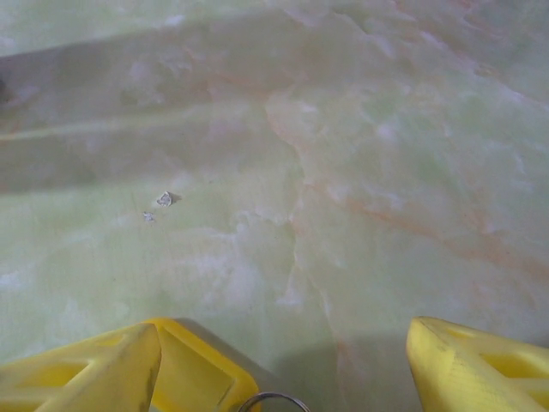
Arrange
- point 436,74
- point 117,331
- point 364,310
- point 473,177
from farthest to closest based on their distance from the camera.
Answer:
point 436,74 > point 473,177 > point 364,310 > point 117,331

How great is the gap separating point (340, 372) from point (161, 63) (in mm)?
160

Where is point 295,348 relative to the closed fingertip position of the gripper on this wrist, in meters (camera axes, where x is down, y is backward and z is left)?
(0.008, -0.013, -0.004)

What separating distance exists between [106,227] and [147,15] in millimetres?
131

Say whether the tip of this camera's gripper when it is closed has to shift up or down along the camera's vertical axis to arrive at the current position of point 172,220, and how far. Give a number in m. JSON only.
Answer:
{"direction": "up", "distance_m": 0.031}

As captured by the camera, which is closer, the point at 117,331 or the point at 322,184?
the point at 117,331

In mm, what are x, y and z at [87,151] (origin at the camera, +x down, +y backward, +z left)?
(-24, -144, 82)

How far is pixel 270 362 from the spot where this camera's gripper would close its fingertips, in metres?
0.017

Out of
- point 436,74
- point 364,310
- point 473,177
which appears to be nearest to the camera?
point 364,310

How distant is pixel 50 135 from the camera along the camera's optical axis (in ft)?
0.491

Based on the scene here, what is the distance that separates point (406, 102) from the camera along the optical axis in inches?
5.89

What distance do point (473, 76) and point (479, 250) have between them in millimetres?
88

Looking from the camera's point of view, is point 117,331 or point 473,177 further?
point 473,177

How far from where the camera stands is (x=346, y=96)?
0.153 metres

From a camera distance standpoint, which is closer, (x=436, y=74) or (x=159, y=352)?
(x=159, y=352)

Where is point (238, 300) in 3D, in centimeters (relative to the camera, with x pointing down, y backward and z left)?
(3.2, -11.3, 1.3)

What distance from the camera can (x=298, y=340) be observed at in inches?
4.20

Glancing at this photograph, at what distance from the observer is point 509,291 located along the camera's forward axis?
0.111m

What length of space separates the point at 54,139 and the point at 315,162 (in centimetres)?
11.7

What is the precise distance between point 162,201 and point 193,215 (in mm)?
15

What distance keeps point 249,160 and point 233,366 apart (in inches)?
3.04

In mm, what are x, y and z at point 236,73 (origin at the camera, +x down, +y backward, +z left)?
(-65, -162, 20)

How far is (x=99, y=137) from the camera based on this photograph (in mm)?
148

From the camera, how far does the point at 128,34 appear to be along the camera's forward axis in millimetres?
180

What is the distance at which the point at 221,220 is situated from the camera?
127 millimetres

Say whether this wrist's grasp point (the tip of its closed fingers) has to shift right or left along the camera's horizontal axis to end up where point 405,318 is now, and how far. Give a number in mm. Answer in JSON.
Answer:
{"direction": "right", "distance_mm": 40}

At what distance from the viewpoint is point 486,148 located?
0.137m
